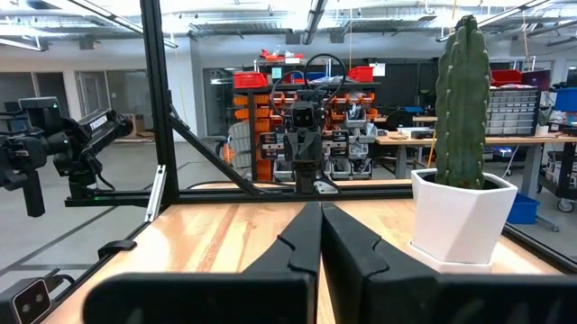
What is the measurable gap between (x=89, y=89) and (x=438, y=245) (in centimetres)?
578.9

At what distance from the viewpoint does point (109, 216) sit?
297.6cm

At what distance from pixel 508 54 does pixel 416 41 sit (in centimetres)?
149.1

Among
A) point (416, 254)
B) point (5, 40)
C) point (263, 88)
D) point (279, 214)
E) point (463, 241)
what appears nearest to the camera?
point (463, 241)

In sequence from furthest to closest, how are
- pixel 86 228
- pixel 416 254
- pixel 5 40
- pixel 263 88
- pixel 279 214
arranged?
pixel 5 40 → pixel 86 228 → pixel 263 88 → pixel 279 214 → pixel 416 254

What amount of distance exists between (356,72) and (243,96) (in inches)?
37.55

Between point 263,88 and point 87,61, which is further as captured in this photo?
point 87,61

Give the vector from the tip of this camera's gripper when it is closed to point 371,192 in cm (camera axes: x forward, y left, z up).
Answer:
(66.6, -20.8, -5.9)

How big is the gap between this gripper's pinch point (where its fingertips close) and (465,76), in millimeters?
380

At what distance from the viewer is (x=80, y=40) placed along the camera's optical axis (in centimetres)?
464.5

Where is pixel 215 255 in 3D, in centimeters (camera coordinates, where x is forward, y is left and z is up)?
(51.0, 13.1, -16.2)

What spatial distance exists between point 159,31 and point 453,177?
2.265 feet

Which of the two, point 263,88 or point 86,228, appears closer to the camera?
point 263,88

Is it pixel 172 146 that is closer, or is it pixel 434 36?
pixel 172 146

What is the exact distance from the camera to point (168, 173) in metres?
0.74

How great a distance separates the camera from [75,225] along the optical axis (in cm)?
277.6

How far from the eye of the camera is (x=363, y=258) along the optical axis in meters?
0.06

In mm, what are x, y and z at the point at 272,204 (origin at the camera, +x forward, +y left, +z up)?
(743, 43, -106)

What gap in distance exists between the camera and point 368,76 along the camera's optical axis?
7.601 feet

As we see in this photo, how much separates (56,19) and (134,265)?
550.8 centimetres

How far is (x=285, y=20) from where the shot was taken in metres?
4.53

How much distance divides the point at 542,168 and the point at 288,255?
3896mm

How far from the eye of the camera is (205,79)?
491.1 centimetres

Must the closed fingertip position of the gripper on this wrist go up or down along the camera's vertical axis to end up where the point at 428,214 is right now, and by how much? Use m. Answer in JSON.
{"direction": "down", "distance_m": 0.059}

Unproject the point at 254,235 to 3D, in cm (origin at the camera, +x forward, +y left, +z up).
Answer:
(58.3, 7.0, -14.5)

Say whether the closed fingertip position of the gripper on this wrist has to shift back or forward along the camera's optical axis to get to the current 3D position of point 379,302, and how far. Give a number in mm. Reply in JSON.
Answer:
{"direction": "back", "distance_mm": 57}

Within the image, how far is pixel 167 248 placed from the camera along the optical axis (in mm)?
535
